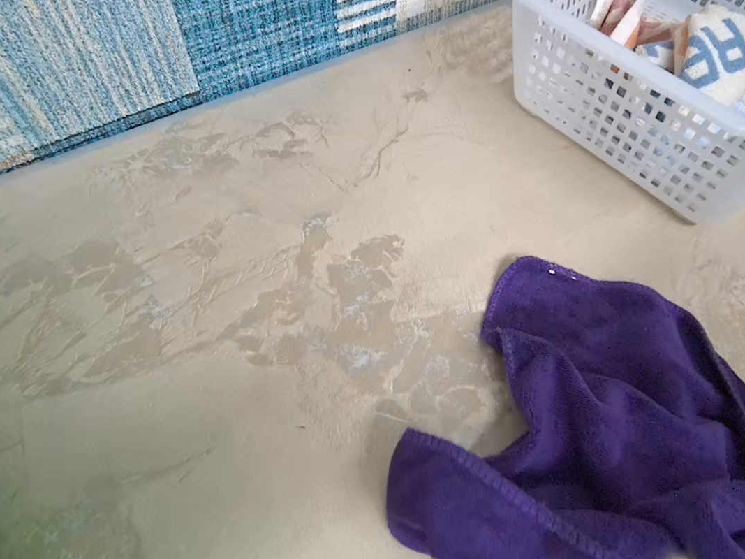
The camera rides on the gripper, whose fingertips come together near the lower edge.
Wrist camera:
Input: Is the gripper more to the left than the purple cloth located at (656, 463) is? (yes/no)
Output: yes
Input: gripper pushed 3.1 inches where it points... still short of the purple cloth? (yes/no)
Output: yes
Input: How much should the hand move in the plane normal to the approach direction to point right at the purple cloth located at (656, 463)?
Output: 4.9 inches right, 4.0 inches down
